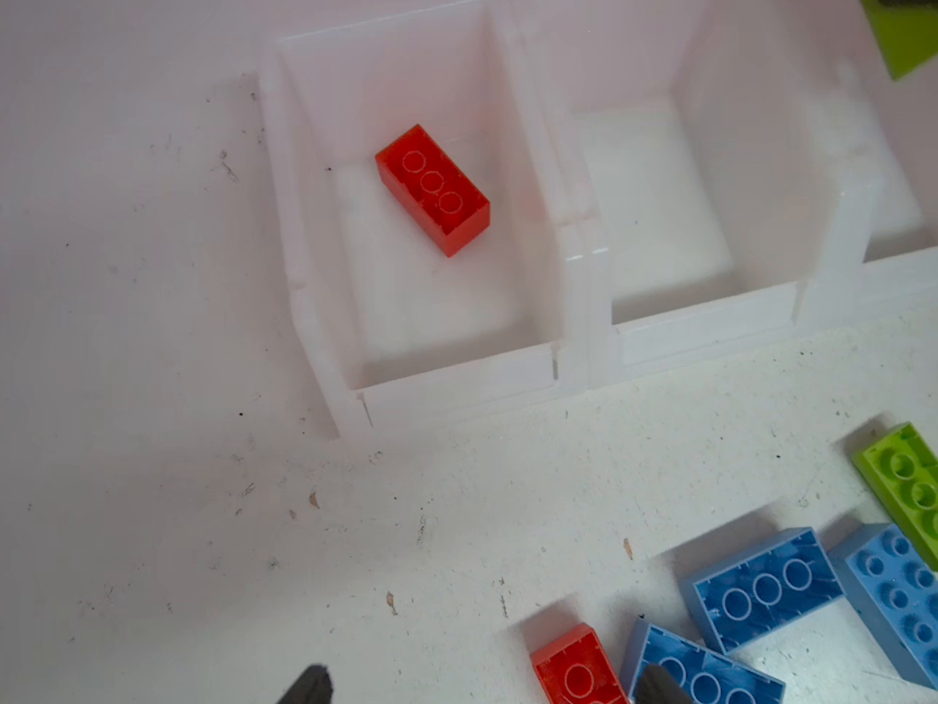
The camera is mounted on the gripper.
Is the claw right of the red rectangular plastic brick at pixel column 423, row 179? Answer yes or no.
Yes

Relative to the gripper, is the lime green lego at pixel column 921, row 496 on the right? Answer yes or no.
Yes

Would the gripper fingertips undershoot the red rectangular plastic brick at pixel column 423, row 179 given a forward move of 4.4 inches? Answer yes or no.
Yes

